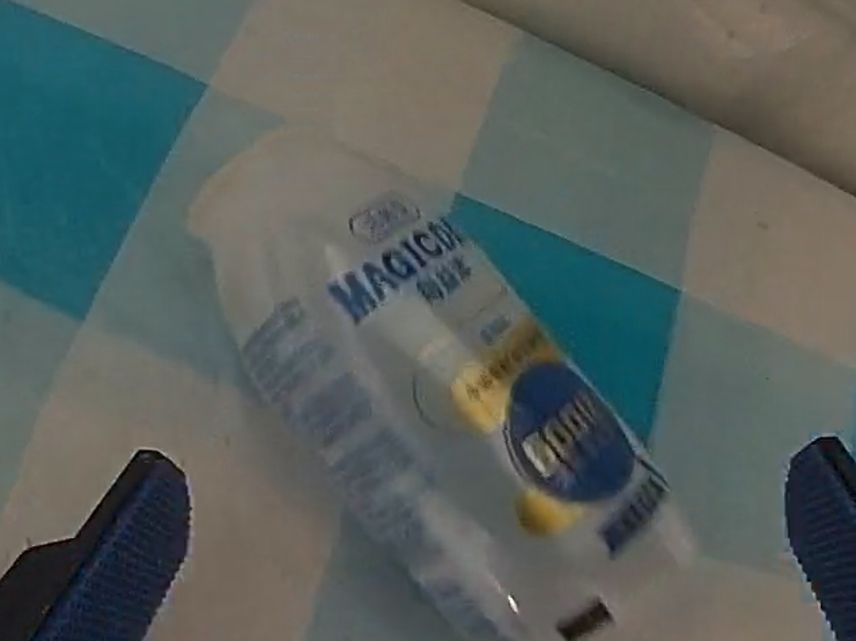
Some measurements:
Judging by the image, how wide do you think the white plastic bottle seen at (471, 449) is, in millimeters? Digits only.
38

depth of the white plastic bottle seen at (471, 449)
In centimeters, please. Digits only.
11.2

